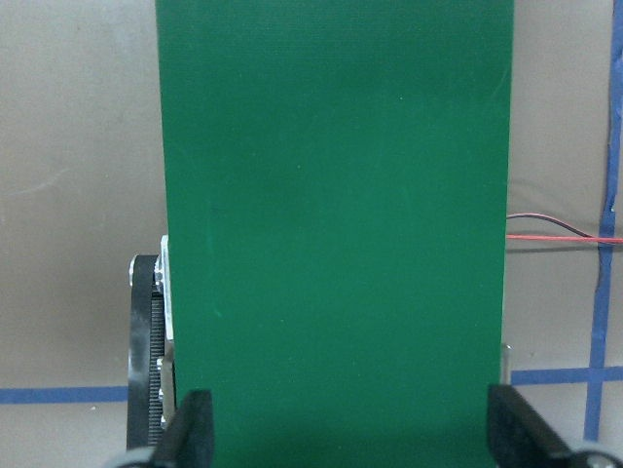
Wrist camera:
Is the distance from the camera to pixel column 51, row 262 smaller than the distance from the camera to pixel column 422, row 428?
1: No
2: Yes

1

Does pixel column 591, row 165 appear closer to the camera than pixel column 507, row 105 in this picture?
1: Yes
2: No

2

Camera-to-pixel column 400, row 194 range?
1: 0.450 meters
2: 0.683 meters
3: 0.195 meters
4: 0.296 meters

3

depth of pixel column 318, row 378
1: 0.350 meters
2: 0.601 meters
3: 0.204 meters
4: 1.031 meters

3

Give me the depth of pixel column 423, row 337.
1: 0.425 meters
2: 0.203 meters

2

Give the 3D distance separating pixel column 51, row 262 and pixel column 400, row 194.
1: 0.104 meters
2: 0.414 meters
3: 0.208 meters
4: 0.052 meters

3

